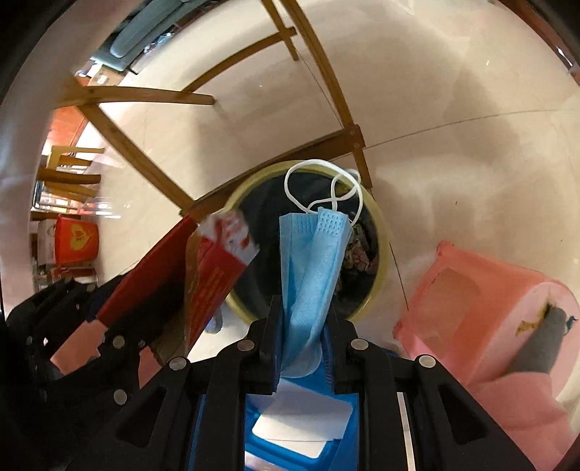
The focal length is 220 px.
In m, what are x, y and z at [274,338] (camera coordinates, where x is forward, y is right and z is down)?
(0.073, -0.008, 0.035)

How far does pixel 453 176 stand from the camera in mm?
448

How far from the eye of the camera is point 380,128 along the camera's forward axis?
1.611 ft

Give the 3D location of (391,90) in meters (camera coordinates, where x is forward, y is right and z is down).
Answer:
(0.471, 0.263, -0.411)

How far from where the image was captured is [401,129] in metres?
0.477

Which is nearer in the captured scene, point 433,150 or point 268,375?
point 268,375

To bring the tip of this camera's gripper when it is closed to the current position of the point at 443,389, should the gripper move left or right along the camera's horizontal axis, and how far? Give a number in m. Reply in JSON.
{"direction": "right", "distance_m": 0.042}

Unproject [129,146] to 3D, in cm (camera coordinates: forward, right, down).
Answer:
(34.3, -35.4, -19.8)

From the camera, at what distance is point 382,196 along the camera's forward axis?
50.5 cm

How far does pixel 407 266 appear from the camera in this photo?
0.497 m

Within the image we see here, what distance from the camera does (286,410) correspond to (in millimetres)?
542

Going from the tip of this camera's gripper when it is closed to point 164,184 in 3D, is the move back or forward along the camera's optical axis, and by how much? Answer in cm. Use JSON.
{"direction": "forward", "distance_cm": 30.6}

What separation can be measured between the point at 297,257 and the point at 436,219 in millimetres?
512

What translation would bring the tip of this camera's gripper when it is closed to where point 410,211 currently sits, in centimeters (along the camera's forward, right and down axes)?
(35.9, 27.7, -10.5)

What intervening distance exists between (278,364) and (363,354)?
30 millimetres

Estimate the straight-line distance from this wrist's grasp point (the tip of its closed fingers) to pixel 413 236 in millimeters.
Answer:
461

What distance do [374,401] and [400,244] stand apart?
514 mm

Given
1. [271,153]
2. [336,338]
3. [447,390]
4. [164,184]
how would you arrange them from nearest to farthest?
[447,390], [336,338], [164,184], [271,153]

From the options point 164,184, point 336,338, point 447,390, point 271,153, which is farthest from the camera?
point 271,153

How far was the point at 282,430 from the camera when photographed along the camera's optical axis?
0.555 metres

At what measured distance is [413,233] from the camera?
0.490m

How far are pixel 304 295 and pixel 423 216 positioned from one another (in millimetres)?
505

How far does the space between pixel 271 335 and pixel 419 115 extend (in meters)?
0.630

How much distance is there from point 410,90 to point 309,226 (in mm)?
626

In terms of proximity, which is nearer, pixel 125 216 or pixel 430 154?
pixel 430 154

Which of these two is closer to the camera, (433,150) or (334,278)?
(334,278)

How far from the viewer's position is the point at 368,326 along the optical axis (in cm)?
52.2
